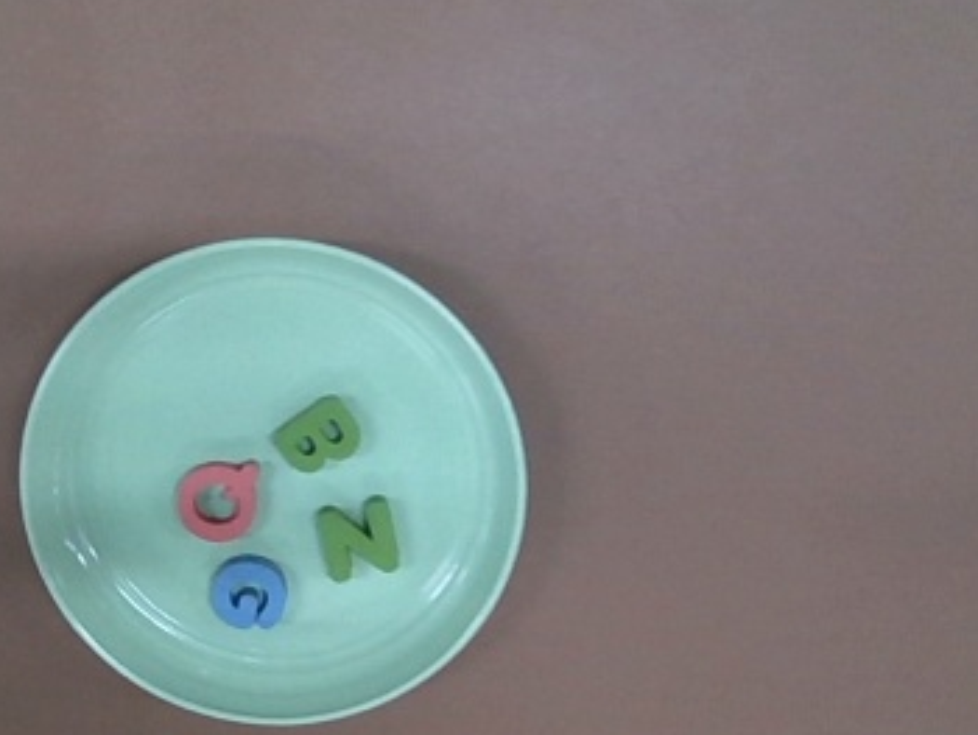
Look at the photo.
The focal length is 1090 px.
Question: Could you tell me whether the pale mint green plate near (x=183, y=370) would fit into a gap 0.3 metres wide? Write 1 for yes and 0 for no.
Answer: 1

